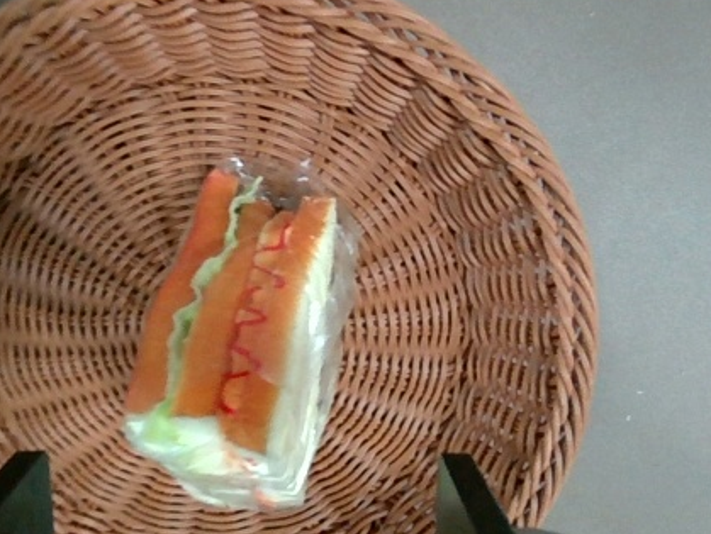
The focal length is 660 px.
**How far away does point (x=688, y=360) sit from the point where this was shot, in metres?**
0.33 m from the camera.

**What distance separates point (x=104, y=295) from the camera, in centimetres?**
27 cm from the camera.

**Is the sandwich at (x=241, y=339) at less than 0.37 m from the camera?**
Yes.

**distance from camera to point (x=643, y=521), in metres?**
About 0.35 m.

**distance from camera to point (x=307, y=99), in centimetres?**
Roughly 27 cm from the viewpoint.

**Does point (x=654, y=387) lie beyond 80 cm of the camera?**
No.

